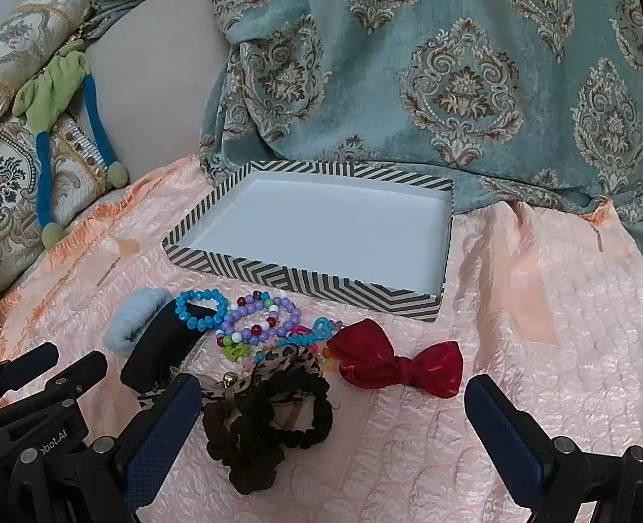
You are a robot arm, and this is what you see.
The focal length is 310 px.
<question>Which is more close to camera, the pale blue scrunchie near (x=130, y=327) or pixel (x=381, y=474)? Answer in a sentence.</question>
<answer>The nearer to the camera, of the pale blue scrunchie near (x=130, y=327) and pixel (x=381, y=474), is pixel (x=381, y=474).</answer>
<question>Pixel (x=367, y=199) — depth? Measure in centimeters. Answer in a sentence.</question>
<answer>The distance from the camera to pixel (x=367, y=199) is 43.8 centimeters.</answer>
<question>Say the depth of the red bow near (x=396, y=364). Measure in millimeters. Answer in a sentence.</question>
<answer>The camera sees the red bow near (x=396, y=364) at a depth of 222 millimeters.</answer>
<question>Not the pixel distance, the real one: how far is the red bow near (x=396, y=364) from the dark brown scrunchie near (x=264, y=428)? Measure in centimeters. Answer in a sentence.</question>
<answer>From the red bow near (x=396, y=364) to the dark brown scrunchie near (x=264, y=428) it is 10.7 centimeters.</answer>
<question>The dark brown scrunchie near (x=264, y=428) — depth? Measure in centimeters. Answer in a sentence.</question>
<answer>The estimated depth of the dark brown scrunchie near (x=264, y=428) from the camera is 18.2 centimeters.</answer>
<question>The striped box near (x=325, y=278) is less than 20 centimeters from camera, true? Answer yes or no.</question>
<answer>No.</answer>
